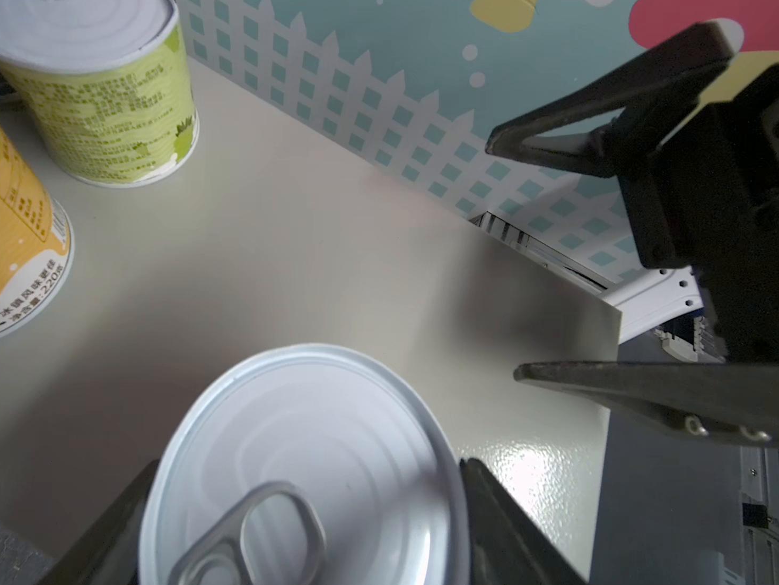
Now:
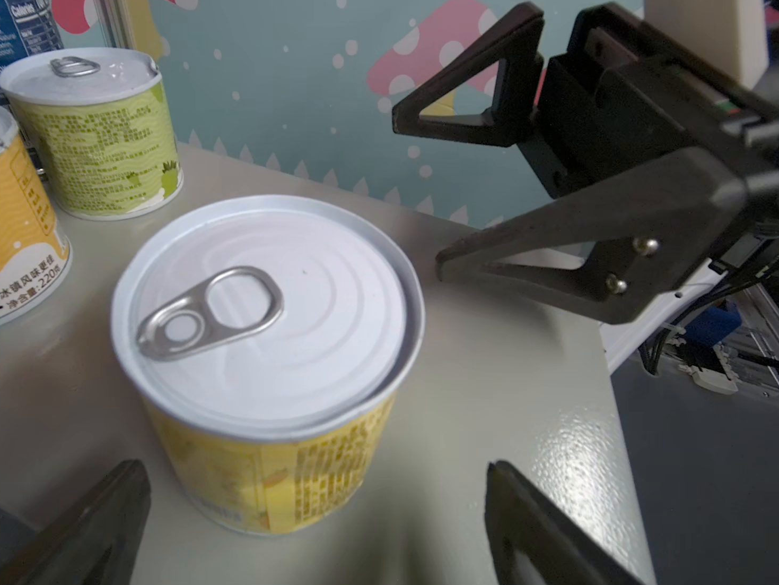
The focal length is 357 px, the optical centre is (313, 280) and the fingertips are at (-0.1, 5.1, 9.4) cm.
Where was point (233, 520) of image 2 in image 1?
out of view
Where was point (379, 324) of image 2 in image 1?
[421, 575]
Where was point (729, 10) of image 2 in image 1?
out of view
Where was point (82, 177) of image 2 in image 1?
[78, 146]
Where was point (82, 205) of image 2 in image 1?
[80, 170]
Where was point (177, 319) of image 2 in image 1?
[210, 571]
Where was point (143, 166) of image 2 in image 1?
[153, 135]
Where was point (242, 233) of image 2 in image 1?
[279, 408]
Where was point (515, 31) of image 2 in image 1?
[684, 72]
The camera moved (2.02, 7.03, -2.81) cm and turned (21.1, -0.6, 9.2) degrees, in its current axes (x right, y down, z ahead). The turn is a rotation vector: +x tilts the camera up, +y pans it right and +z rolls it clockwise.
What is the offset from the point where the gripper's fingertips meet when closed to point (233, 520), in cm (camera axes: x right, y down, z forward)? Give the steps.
In image 1: out of view, so can't triangulate
Estimated depth ≈ 9.8 cm
Right of the camera ≈ -2.2 cm
Down from the camera ≈ 6.2 cm
From the fingertips = (right, down, depth) − fingertips = (-2.2, 6.2, 9.8) − (-0.1, 5.1, 9.4) = (-2.1, 1.1, 0.4) cm
Between the fingers? maybe
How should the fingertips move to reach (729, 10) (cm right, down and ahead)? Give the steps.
In image 1: out of view, so can't triangulate
Estimated depth ≈ 10.8 cm
Right of the camera ≈ 12.7 cm
Down from the camera ≈ -7.7 cm
From the fingertips = (right, down, depth) − fingertips = (12.7, -7.7, 10.8) − (-0.1, 5.1, 9.4) = (12.8, -12.8, 1.4) cm
Between the fingers? no
